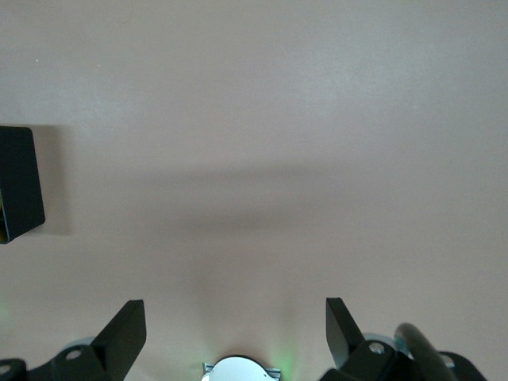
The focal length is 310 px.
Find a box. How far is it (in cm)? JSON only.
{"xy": [17, 182], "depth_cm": 63.1}
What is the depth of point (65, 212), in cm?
70.7
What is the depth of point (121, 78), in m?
0.612
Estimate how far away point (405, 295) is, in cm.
62.4
